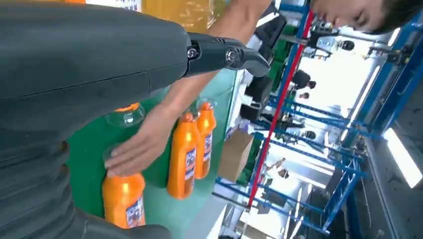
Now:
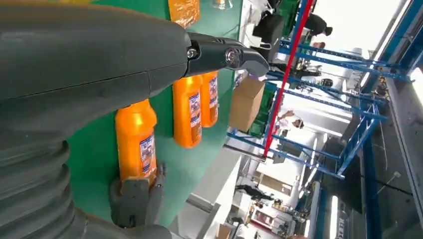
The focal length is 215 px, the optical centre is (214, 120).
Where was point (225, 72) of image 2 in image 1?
[219, 128]
